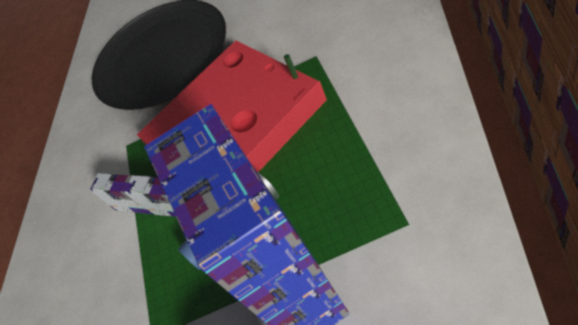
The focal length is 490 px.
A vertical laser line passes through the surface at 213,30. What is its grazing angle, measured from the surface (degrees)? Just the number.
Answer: 75
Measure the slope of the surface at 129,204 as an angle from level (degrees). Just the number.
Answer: 90
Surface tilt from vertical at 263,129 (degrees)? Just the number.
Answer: 90
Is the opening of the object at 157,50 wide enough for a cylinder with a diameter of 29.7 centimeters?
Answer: No
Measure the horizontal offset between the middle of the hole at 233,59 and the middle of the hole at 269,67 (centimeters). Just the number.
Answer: 5.6
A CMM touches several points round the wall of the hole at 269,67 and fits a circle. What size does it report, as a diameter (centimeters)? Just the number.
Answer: 1.3
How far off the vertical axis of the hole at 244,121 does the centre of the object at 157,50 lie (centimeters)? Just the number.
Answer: 23.4
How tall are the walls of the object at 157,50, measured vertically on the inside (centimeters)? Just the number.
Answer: 1.2
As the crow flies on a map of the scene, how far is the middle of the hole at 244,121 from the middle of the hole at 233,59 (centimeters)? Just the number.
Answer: 10.5
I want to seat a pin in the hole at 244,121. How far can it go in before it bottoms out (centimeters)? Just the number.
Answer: 1.3
